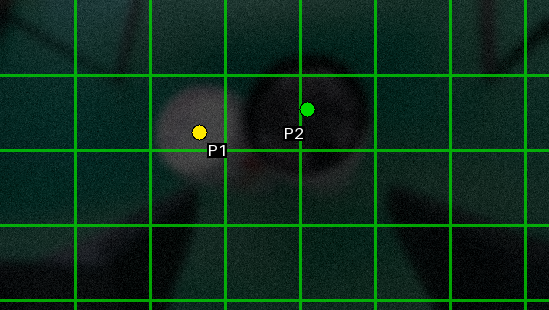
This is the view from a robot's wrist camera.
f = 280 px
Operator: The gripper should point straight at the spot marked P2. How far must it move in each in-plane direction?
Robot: 0.6 centimeters right, then 3.0 centimeters up
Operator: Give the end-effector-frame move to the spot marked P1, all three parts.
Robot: 5.4 centimeters left, then 0.9 centimeters up, then 6.5 centimeters forward
